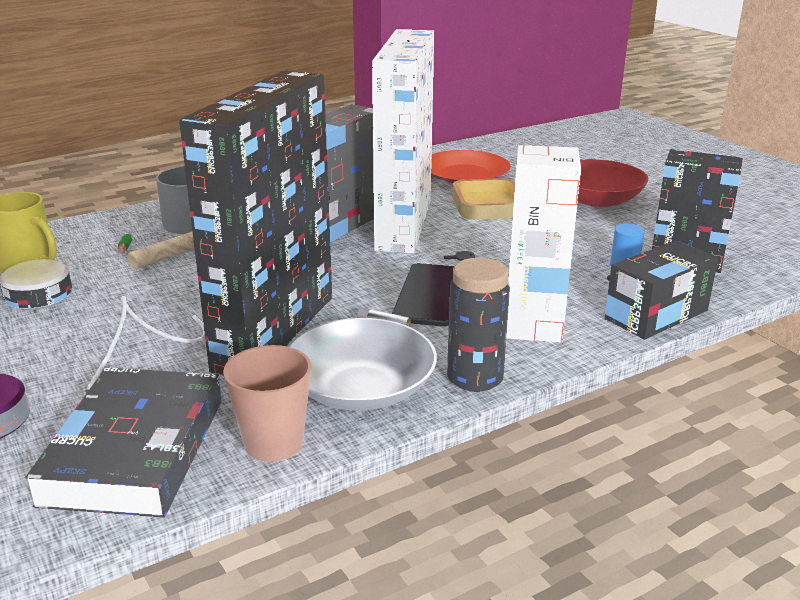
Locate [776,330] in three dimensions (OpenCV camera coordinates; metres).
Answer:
(1.009, 0.082, 2.342)

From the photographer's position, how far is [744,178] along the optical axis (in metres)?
1.547

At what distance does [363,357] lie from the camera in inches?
39.63

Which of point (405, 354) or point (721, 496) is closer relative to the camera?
point (405, 354)

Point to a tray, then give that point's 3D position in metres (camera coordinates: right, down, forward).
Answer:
(484, 198), at (0.140, -0.169, 1.451)

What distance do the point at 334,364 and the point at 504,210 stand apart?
50.0 centimetres

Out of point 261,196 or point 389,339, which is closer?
point 261,196

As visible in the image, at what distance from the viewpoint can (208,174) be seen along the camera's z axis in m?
0.867

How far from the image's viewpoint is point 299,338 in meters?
0.981

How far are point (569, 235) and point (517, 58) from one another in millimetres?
1443

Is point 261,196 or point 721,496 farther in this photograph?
point 721,496

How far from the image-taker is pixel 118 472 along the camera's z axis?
30.86 inches

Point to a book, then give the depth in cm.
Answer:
(127, 443), 82.1 cm

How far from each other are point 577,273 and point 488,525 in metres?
0.719

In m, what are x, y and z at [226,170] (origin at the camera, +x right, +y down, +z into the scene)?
(-0.170, -0.127, 0.857)

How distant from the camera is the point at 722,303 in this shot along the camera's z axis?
1140mm

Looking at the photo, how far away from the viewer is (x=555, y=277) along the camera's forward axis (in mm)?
1011

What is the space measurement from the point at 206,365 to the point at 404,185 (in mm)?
394

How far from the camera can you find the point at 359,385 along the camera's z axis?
0.962 m
